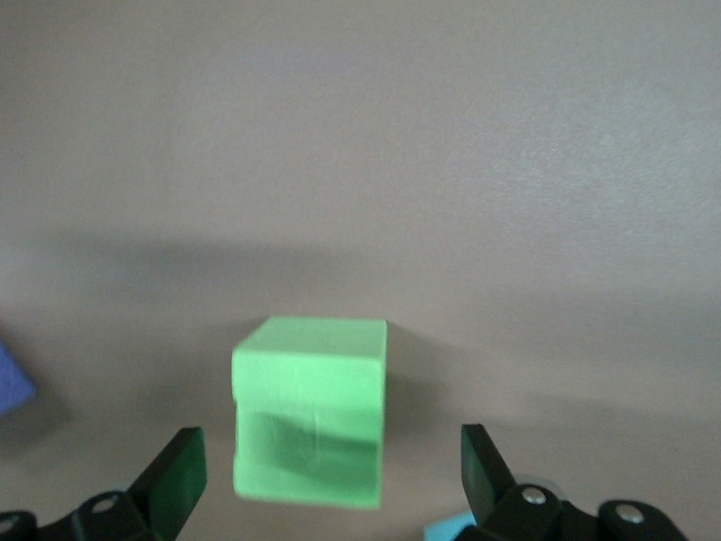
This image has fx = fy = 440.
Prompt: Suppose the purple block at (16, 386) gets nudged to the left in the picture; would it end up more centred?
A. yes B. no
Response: B

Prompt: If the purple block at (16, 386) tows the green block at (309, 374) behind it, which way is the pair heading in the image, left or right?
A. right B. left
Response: B

